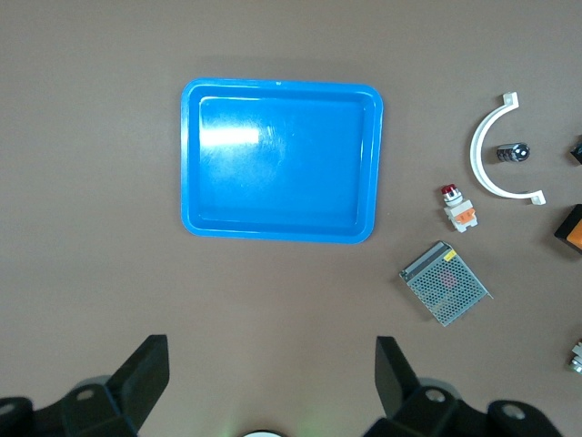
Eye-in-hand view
Relative to the camera, point [41, 71] sits at a depth of 60.4 cm.
The estimated depth of point [290, 311] from the camera is 66.5 cm.
Point [233, 134] is at a depth of 61.4 cm.
Point [116, 110] has a depth from the camera of 61.2 cm.
Point [568, 348] sits 66.7 cm from the camera.
From the lens, point [561, 70] is about 58.8 cm away.
Looking through the camera, point [369, 339] is about 67.1 cm away.
